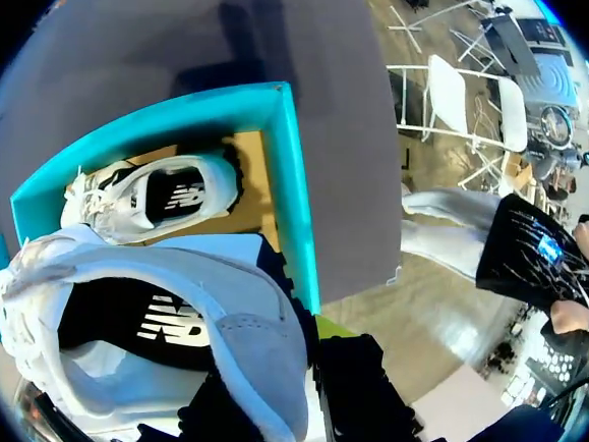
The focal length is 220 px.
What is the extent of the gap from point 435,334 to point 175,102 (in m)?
3.026

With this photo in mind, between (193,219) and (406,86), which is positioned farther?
(406,86)

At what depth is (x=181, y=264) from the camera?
0.268 ft

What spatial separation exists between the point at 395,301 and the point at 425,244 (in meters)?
0.967

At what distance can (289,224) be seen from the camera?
0.226 metres

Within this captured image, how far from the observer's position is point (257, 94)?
0.488 feet

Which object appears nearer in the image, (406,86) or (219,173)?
(219,173)

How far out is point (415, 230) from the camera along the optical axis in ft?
2.938

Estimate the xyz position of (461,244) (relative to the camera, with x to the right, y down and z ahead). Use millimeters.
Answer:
(670, 86, 671)

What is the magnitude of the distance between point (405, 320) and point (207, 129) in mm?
2128

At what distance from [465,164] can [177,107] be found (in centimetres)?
212.7

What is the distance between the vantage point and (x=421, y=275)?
5.178 feet

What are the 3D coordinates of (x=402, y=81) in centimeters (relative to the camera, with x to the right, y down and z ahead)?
(69.7, -92.5, 106.7)

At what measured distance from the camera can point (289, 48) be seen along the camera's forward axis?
25.5 centimetres

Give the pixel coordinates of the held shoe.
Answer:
(168,331)

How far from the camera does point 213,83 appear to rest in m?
0.245

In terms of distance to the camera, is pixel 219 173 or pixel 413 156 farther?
pixel 413 156

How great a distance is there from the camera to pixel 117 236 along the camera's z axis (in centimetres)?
16.9
